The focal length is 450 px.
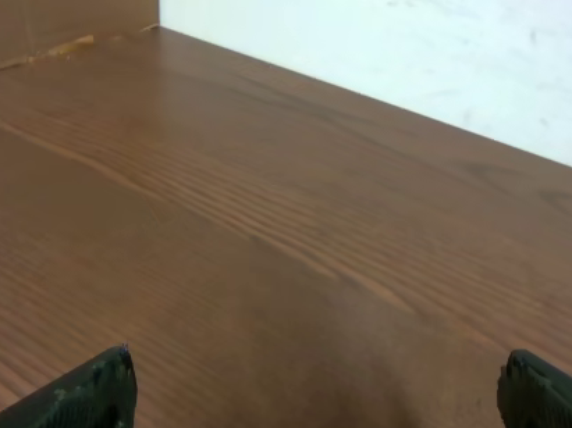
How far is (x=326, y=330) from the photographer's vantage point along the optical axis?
11.67 inches

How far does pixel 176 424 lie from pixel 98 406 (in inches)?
6.88

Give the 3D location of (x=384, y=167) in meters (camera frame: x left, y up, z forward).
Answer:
(-0.104, 0.049, 0.471)

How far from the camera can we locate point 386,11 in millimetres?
550

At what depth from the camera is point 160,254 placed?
13.13 inches

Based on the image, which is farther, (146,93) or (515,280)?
(146,93)

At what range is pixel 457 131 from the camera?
56.7 centimetres

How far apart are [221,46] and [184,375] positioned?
54.9 cm

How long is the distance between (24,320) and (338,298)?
0.646 ft

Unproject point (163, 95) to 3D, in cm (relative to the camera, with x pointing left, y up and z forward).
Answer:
(14.1, 13.8, 53.4)

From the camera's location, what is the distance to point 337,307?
31.2 centimetres

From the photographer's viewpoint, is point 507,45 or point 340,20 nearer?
point 507,45

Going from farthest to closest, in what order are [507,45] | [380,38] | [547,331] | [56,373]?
[380,38], [507,45], [547,331], [56,373]

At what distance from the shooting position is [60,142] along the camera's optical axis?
1.415 feet

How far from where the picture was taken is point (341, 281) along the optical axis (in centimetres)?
33.4

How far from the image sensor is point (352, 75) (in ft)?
2.008

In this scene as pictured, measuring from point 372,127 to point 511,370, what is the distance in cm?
47.7

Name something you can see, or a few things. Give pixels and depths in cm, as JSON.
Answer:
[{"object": "brown tabletop", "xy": [219, 241], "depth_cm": 35.3}, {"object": "white wall", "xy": [498, 46], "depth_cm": 50.9}]
